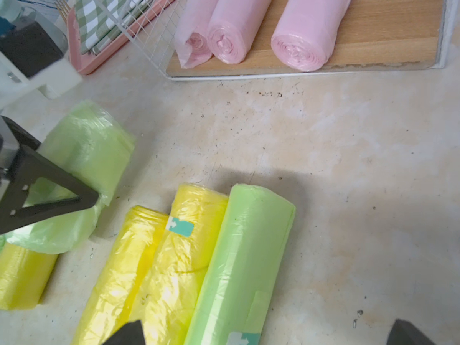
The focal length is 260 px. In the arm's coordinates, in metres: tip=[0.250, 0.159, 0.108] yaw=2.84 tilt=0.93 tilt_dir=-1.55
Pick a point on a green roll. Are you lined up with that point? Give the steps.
Green roll: at (221, 344)
Spot straight below the gripper: (324, 313)
Offset right in the image ~ -0.055 m
Offset up in the image ~ -0.015 m
Image right, in the arm's axes = (cos(yaw), sin(yaw)) = (cos(2.84), sin(2.84)) = (-0.955, 0.297)
Image up, in the arm's axes = (-sin(yaw), cos(yaw)) = (-0.297, -0.955)
Move = offset right * image right + offset up * image up = -0.055 * (-0.955, 0.297) + (-0.015) * (-0.297, -0.955) = (0.057, -0.002) m
Target = tip + move = (0.250, 0.159) + (0.057, -0.002) = (0.307, 0.157) m
Distance to move = sqrt(0.057**2 + (-0.002)**2) = 0.057 m
Lined up (within 0.02 m)? 0.057 >= 0.02, so no
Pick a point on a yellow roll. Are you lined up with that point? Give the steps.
Yellow roll: at (129, 263)
Spot straight below the gripper: (324, 313)
Offset right in the image ~ -0.142 m
Offset up in the image ~ 0.031 m
Image right, in the arm's axes = (cos(yaw), sin(yaw)) = (cos(2.84), sin(2.84)) = (-0.955, 0.297)
Image up, in the arm's axes = (-sin(yaw), cos(yaw)) = (-0.297, -0.955)
Move = offset right * image right + offset up * image up = -0.142 * (-0.955, 0.297) + 0.031 * (-0.297, -0.955) = (0.126, -0.072) m
Target = tip + move = (0.250, 0.159) + (0.126, -0.072) = (0.376, 0.087) m
Distance to move = sqrt(0.126**2 + (-0.072)**2) = 0.145 m
Lined up (within 0.02 m)? 0.145 >= 0.02, so no
